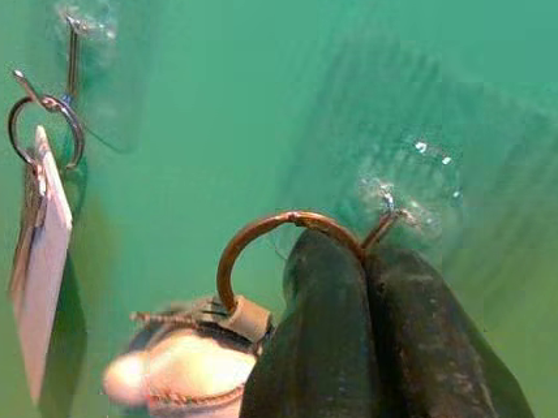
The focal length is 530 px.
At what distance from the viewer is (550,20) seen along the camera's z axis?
90mm

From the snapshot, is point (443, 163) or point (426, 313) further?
point (443, 163)

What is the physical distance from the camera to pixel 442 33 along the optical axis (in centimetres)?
10.1

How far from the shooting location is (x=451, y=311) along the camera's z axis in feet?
0.236

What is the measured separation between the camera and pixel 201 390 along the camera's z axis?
10.2 centimetres

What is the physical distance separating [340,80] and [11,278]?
15.7cm

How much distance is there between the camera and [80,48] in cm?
16.2

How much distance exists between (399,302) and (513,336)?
4.3 centimetres

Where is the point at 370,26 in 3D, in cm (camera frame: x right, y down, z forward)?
(1.9, -3.8, 10.9)

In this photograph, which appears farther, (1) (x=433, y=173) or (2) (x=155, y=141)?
(2) (x=155, y=141)

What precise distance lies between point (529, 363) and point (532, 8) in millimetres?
69

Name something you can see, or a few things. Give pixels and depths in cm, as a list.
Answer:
- white plush charm (183, 408): 10.3 cm

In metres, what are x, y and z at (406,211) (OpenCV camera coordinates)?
(0.027, 0.001, 0.111)

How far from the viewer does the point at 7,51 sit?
0.183 metres

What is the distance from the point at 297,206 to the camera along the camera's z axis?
0.126 meters

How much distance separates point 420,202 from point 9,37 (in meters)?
0.148

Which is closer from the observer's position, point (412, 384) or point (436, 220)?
point (412, 384)

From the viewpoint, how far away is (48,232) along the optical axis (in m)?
0.168
